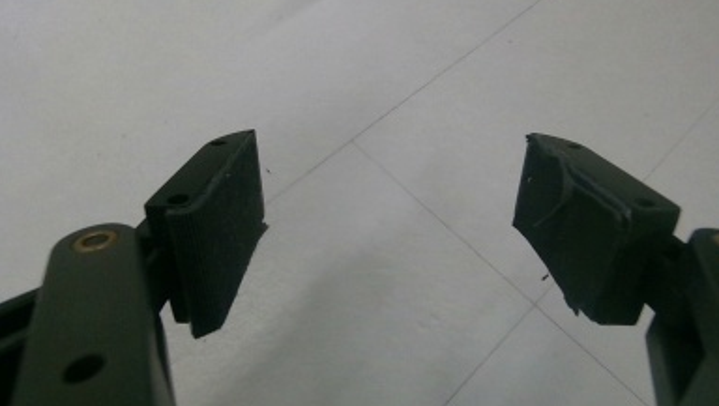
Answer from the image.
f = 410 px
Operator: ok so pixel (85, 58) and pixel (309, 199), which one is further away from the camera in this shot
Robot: That would be pixel (85, 58).
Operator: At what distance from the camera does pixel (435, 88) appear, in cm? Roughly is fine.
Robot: 18 cm, roughly.
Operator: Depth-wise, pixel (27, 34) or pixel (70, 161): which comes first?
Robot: Pixel (70, 161) is the nearer one.
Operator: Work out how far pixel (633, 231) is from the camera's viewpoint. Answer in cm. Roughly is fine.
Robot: It's 7 cm away.
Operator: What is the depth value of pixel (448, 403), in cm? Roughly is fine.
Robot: The depth is 12 cm.
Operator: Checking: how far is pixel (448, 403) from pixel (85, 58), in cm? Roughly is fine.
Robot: That's roughly 22 cm.
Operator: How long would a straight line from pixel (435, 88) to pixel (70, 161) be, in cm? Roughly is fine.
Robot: Best guess: 16 cm.
